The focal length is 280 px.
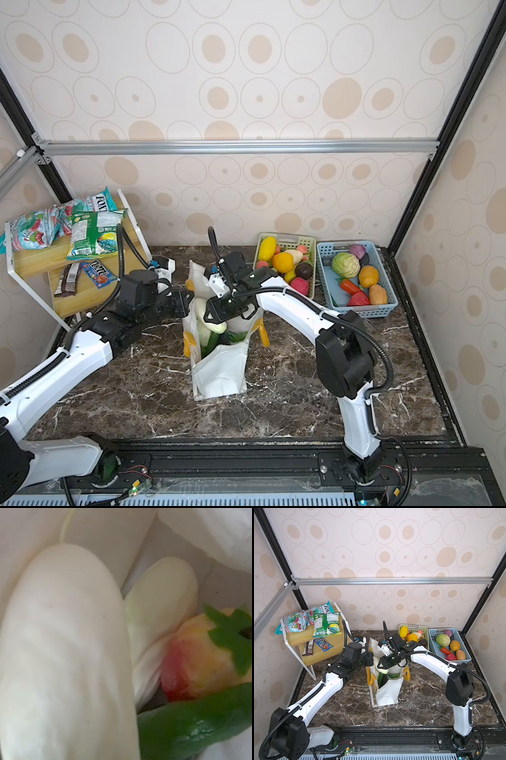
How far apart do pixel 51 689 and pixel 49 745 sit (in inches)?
0.54

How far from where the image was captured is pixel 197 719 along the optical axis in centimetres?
13.7

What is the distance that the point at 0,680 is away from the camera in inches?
2.97

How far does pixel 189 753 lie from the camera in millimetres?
145

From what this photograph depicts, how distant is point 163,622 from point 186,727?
0.06 meters

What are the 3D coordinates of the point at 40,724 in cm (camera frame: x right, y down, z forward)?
(-2.3, 2.2, 7.0)

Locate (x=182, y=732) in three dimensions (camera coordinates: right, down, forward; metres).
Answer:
(0.025, 0.044, 0.139)

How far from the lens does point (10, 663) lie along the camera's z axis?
0.242 ft

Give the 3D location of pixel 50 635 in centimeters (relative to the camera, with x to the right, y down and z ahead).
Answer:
(-2.1, 0.0, 7.3)

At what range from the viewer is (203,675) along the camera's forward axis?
0.14 m

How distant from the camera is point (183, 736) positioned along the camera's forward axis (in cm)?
13.9

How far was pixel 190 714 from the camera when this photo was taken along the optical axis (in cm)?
13.9

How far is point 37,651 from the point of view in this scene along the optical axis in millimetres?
72

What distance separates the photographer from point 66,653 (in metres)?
0.07
